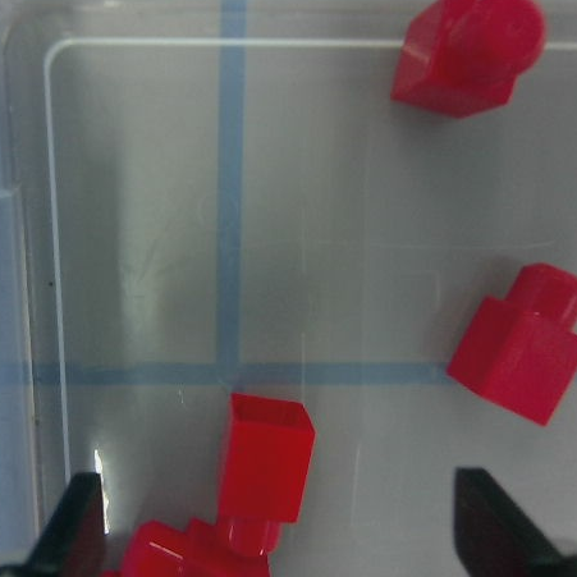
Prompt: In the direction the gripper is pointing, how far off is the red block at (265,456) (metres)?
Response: 0.088

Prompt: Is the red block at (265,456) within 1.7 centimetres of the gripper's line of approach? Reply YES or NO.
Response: NO

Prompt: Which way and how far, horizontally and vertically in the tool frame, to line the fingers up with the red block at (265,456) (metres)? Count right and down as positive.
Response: 0.002, 0.031

